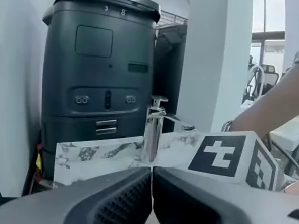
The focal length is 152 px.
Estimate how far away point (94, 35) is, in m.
0.61
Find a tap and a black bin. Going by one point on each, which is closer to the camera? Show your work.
Tap: at (154, 131), depth ~ 36.2 cm
Black bin: at (99, 61), depth ~ 64.1 cm
Compare the depths: 36.2 < 64.1
Answer: tap
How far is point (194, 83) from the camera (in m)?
0.72
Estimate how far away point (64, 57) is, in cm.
57.4
